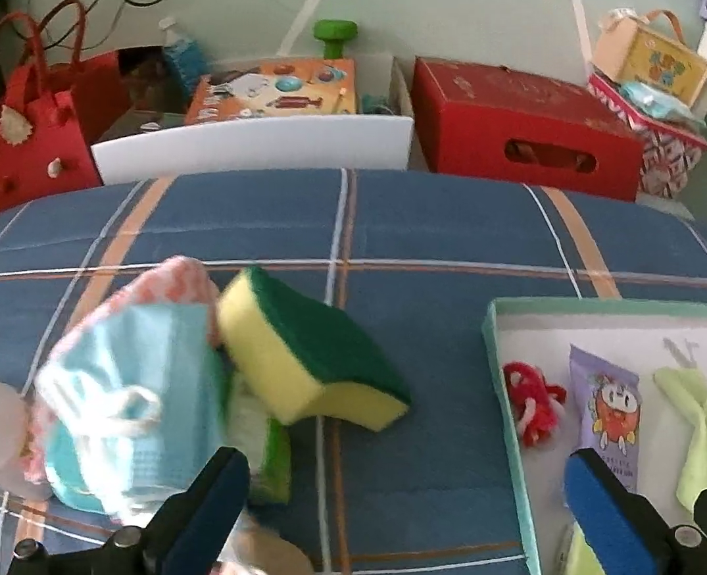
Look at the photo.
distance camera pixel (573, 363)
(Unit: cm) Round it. Depth: 21 cm.
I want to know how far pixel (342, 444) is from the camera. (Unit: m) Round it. The camera is 0.21 m from pixel (342, 444).
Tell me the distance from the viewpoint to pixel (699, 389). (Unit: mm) 200 mm, roughly.
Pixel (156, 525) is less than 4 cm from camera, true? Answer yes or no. No
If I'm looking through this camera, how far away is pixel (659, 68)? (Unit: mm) Maybe 494 mm.
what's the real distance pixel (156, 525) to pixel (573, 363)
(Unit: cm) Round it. Looks like 23 cm.
